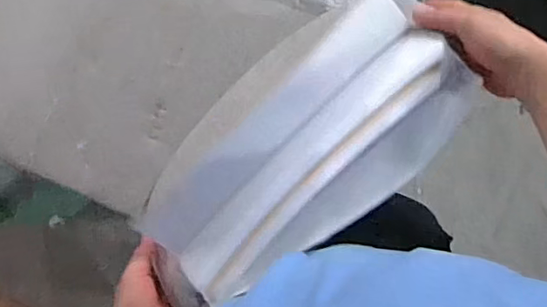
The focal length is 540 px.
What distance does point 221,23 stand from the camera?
2.481ft

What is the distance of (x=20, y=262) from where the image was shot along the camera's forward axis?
4.872 feet

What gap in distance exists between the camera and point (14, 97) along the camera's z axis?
30.21 inches

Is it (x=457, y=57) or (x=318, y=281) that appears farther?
(x=457, y=57)

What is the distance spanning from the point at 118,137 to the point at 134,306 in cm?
27.7

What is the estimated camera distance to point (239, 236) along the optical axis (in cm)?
58.0

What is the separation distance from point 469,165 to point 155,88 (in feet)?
3.217

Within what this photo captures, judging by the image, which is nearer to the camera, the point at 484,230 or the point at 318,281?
the point at 318,281

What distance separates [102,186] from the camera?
75.3cm

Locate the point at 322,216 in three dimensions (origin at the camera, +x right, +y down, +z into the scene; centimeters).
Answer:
(5.3, 6.8, 59.2)

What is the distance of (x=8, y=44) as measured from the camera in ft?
2.542

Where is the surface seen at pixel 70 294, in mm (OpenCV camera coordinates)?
(-546, 379, 1431)

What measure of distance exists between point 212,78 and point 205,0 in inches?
4.34

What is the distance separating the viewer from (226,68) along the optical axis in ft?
2.491

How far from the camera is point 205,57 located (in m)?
0.760

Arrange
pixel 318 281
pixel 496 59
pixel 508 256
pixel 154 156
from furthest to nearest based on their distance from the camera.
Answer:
1. pixel 508 256
2. pixel 154 156
3. pixel 496 59
4. pixel 318 281

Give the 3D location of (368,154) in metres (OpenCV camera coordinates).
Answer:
(0.103, 0.001, 0.602)

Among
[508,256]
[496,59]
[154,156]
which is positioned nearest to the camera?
[496,59]

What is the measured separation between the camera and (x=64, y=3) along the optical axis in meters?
0.769

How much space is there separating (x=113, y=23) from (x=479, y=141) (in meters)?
1.024

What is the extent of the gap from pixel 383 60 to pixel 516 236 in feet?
3.279

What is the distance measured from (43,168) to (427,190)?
106.2 cm

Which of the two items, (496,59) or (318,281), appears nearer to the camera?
(318,281)
